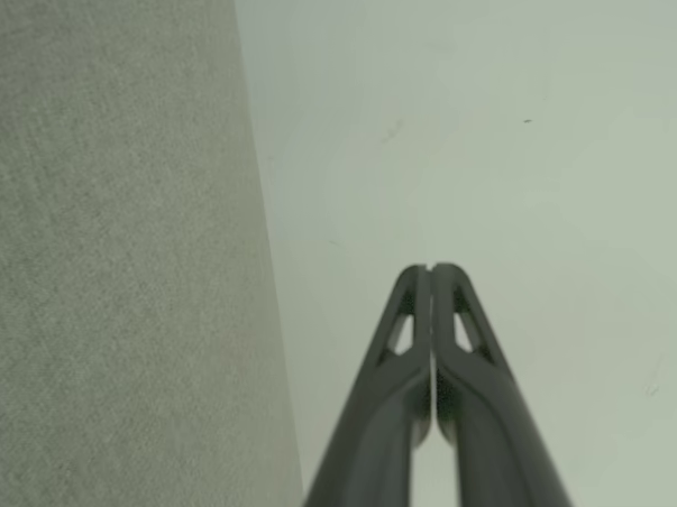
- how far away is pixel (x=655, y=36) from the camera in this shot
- Roughly 569mm
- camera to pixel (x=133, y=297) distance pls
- Roughly 231mm
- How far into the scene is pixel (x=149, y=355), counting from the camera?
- Roughly 243mm
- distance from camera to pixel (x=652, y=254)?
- Roughly 714mm
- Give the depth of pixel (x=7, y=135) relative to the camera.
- Roughly 167mm
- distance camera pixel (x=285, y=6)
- Roughly 609mm
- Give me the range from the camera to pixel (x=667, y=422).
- Roughly 865mm
